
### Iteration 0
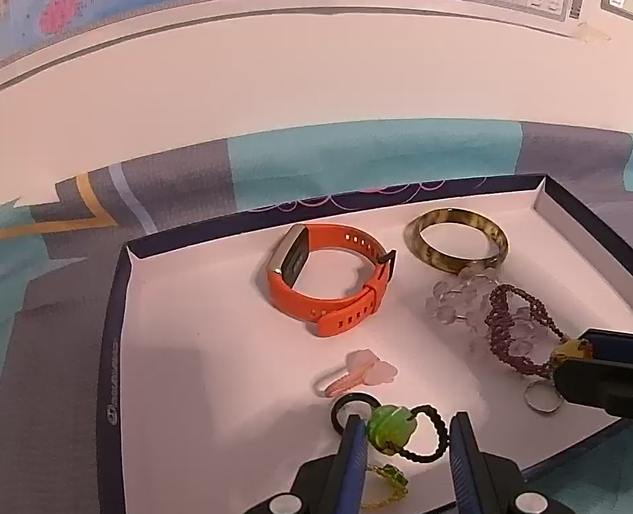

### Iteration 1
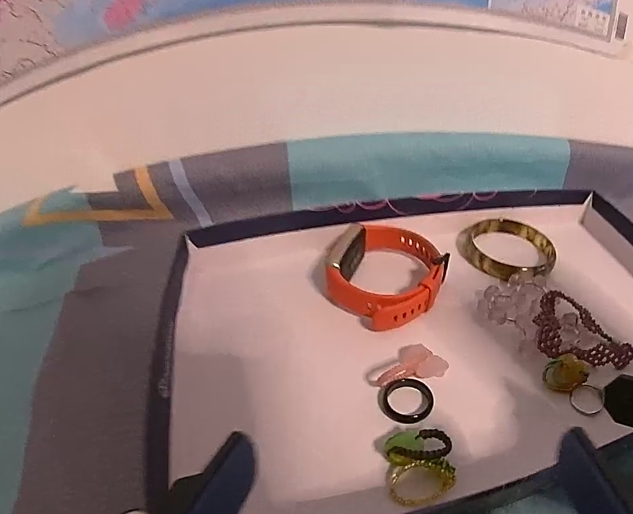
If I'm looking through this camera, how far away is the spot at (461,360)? 18.3 cm
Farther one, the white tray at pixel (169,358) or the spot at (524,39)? the spot at (524,39)
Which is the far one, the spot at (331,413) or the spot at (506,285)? the spot at (506,285)
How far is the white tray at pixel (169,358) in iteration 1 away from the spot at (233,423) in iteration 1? 4.1 cm
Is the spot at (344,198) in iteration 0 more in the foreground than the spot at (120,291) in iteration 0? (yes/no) no
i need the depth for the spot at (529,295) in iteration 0 19.8 cm
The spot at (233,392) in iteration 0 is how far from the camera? 17.7 cm
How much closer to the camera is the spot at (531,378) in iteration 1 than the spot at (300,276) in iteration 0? 6.8 cm
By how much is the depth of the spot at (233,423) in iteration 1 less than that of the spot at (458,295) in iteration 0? 4.6 cm
